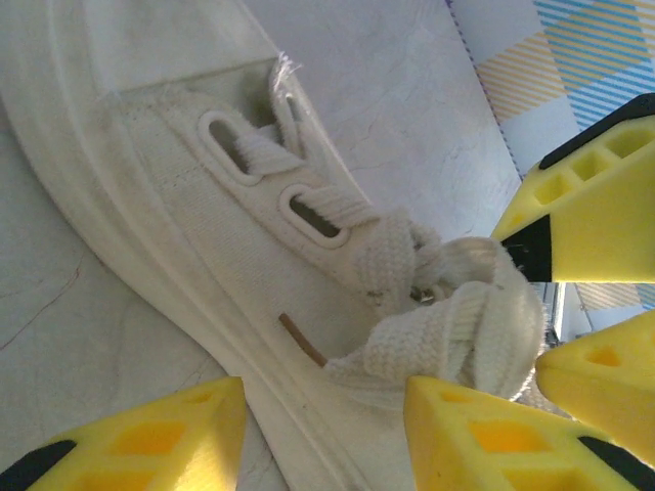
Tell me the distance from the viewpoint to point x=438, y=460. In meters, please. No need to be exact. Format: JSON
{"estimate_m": 0.07}
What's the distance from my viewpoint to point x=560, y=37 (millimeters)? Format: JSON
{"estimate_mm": 496}
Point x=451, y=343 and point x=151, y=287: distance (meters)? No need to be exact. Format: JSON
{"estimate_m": 0.09}
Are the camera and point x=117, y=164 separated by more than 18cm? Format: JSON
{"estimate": false}
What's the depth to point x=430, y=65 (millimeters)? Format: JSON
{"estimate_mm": 385}
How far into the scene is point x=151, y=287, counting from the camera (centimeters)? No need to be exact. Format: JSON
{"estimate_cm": 13}
